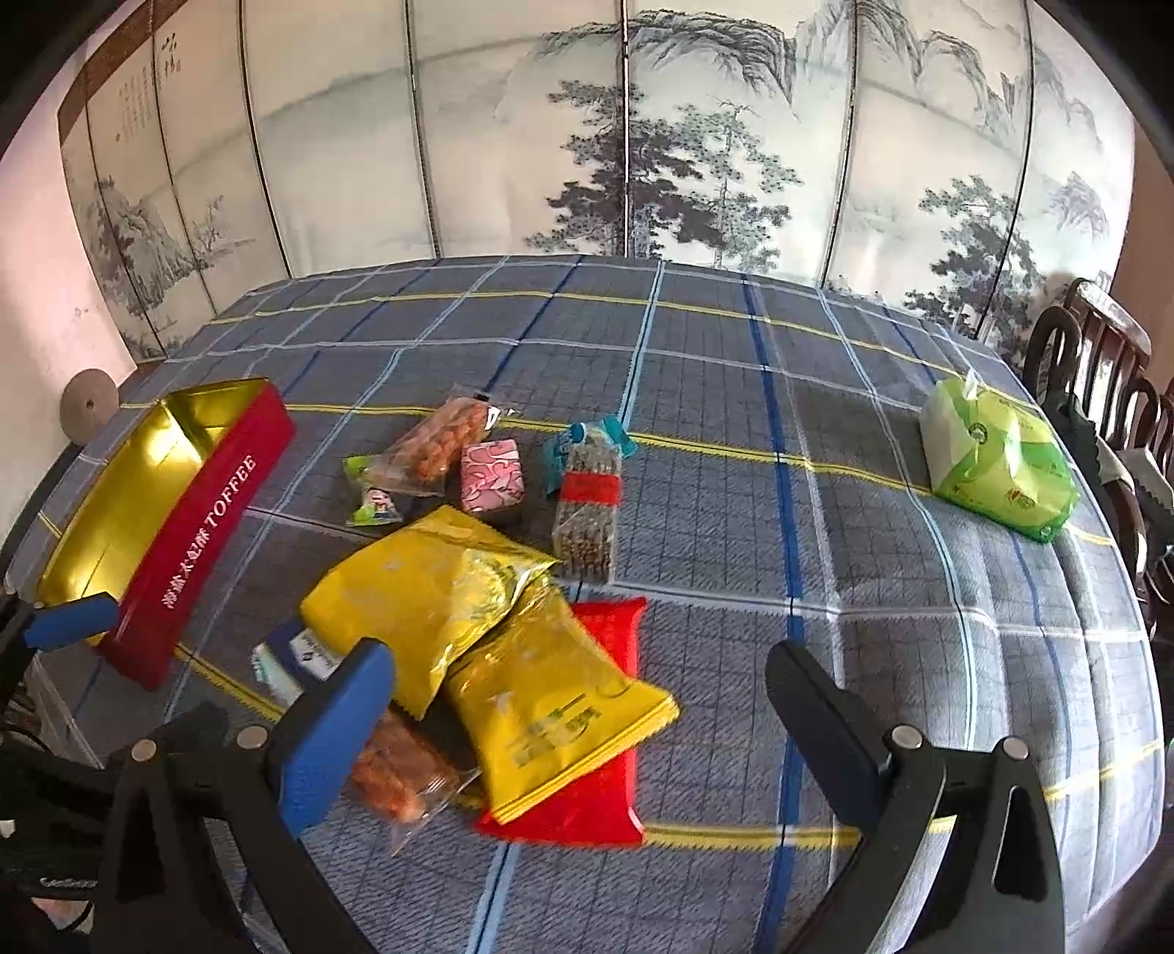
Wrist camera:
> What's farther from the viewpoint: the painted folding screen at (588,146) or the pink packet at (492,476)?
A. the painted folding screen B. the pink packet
A
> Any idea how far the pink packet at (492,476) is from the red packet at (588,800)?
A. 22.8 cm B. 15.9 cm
B
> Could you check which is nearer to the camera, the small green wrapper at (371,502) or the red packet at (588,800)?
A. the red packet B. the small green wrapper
A
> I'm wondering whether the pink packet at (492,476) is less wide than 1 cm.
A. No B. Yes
A
